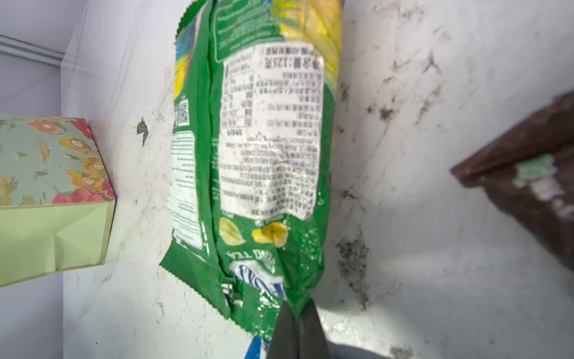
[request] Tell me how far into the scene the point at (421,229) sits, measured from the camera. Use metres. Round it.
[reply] 0.09m
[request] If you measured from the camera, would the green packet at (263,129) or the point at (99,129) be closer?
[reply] the green packet at (263,129)
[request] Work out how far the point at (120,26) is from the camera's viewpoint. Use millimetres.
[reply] 313mm
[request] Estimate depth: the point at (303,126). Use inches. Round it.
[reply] 3in
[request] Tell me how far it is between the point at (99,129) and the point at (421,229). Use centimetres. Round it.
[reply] 45cm
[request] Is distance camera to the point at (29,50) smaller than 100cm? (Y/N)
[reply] Y
